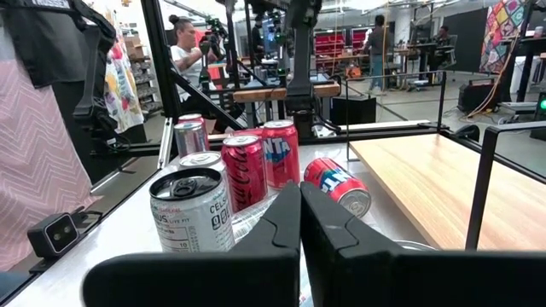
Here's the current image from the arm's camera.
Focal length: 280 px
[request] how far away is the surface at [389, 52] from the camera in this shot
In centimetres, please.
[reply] Estimated at 471.1 centimetres.
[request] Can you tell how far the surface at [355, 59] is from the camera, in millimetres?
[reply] Somewhere near 4686 millimetres.
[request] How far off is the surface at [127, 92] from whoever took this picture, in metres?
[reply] Around 3.160 metres.
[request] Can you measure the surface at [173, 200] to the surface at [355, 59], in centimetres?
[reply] About 497.6 centimetres, straight-line.
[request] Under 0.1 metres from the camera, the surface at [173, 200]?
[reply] No.
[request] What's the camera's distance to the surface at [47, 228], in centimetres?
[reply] Looks like 37.3 centimetres.
